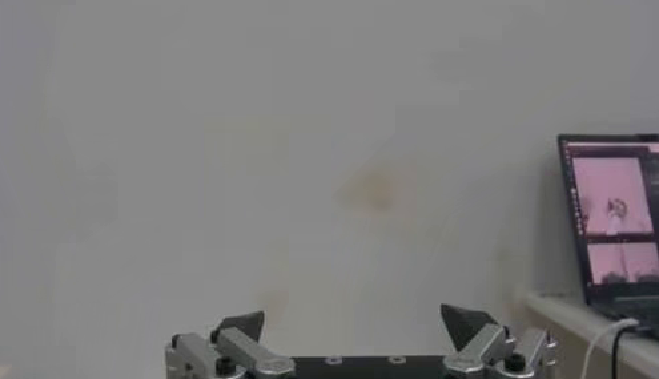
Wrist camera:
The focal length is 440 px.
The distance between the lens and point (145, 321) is 25 inches.
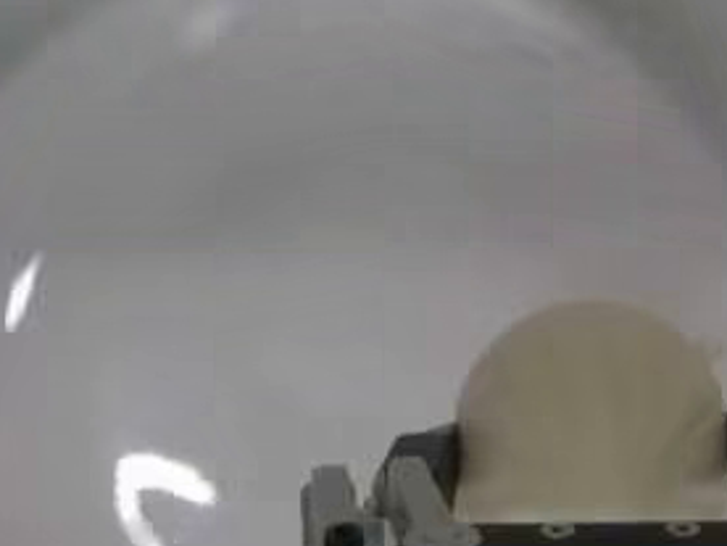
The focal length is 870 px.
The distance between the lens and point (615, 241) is 13 inches.
